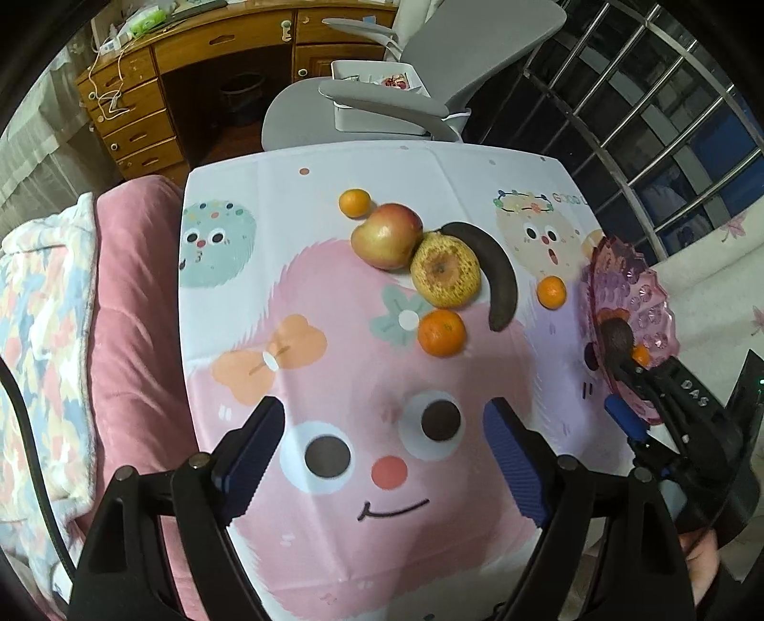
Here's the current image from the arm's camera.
Input: How wide is the speckled yellow pear, so I know how far to open the claw?
Output: approx. 7.0 centimeters
Input: How far would I have to move to get from the blackened curved banana @ (492, 272) to the speckled yellow pear @ (445, 274) in a straight line?
Output: approx. 8.1 centimeters
Input: Check which of the blackened curved banana and the cartoon-print counter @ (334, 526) is farther from the camera.
Output: the blackened curved banana
